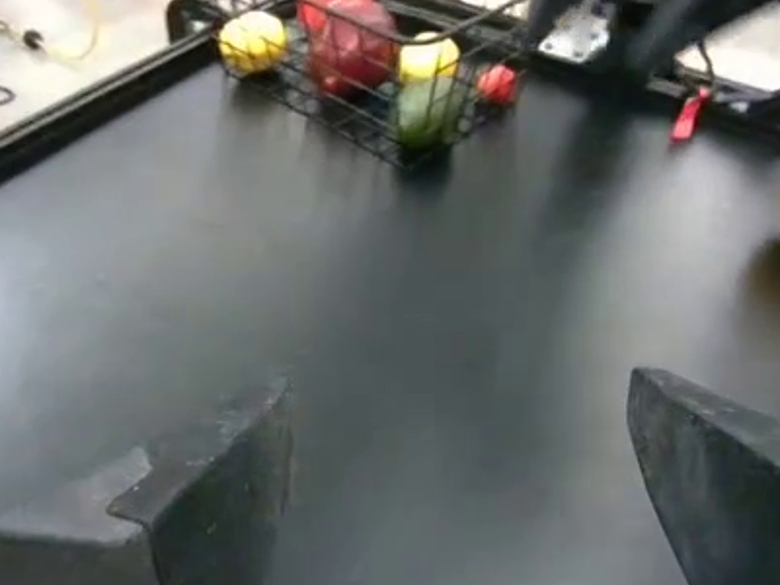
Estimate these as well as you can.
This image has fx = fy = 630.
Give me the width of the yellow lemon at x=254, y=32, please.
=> 6.0 centimetres
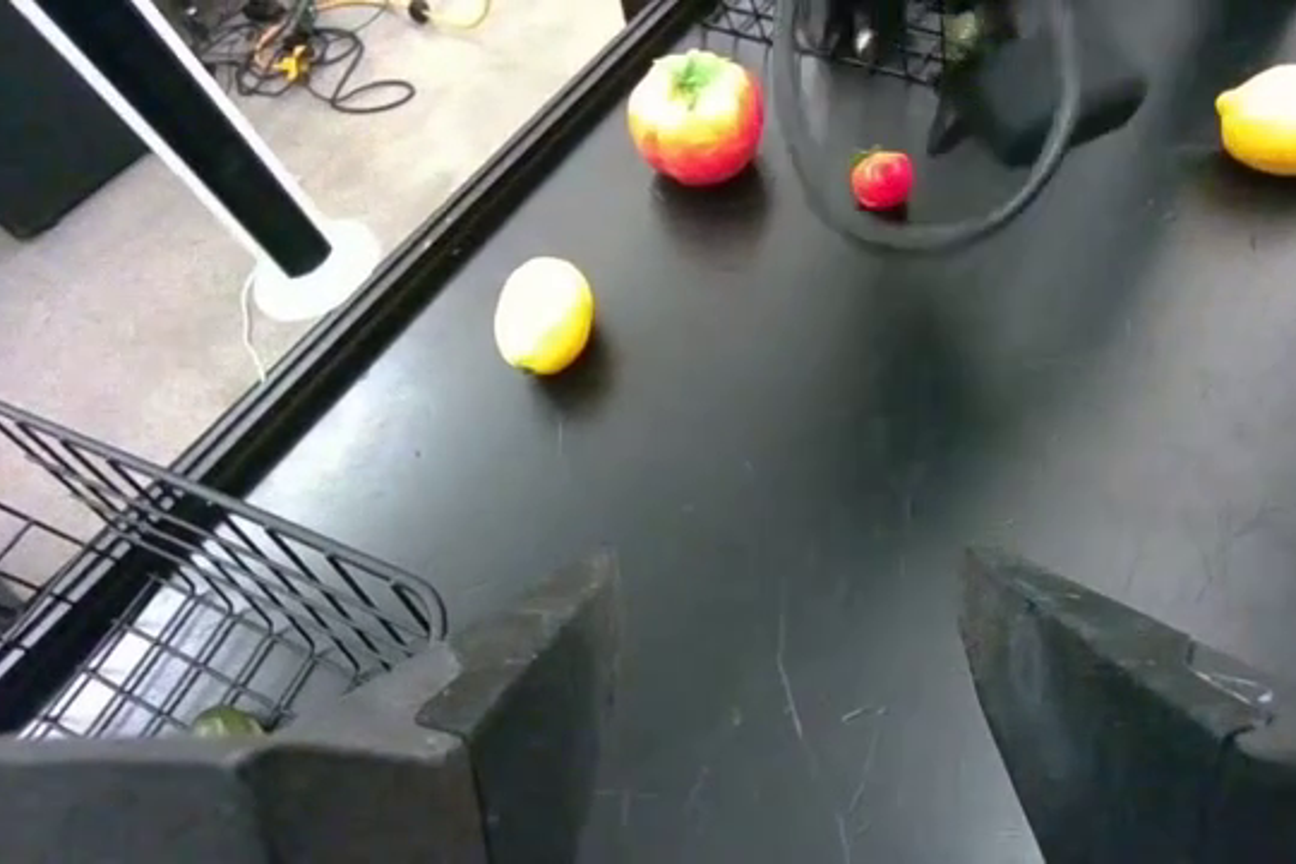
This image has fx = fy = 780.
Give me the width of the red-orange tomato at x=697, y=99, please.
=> 7.8 centimetres
